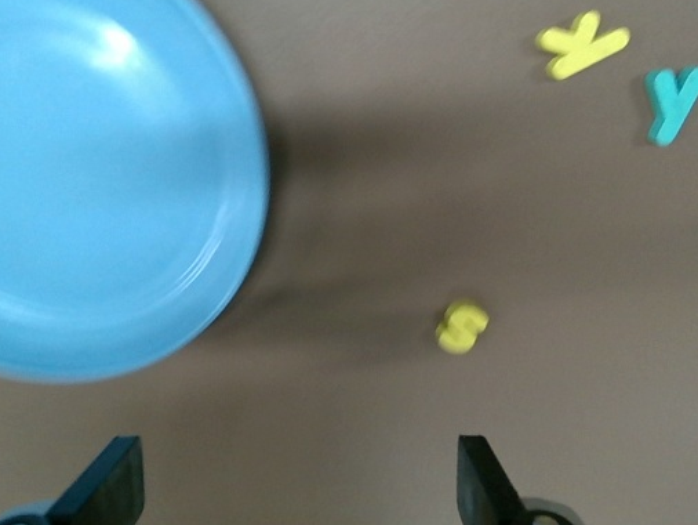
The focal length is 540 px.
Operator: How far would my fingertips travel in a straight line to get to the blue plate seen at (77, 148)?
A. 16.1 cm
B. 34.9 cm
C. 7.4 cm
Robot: A.
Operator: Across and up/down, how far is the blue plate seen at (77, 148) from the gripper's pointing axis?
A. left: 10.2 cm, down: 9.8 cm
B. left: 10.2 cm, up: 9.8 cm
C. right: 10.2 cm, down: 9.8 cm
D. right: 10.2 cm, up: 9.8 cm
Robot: B.
